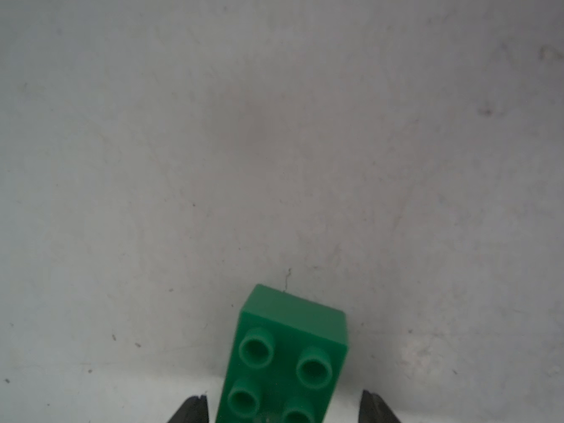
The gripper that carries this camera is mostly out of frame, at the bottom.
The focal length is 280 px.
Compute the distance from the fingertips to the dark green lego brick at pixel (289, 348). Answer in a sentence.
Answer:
Measured at the fingertips, my distance to the dark green lego brick at pixel (289, 348) is 3.2 centimetres.
